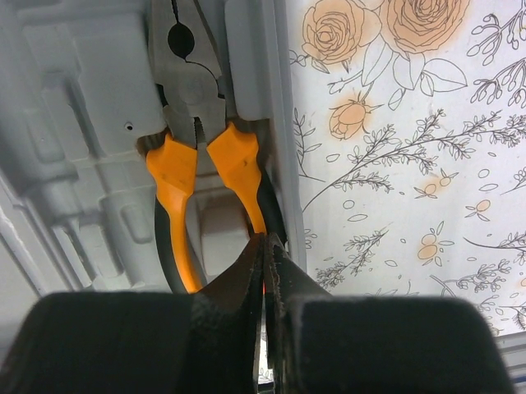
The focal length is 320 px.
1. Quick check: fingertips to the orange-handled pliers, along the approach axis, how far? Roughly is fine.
0.03 m
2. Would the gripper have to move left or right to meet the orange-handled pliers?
Left
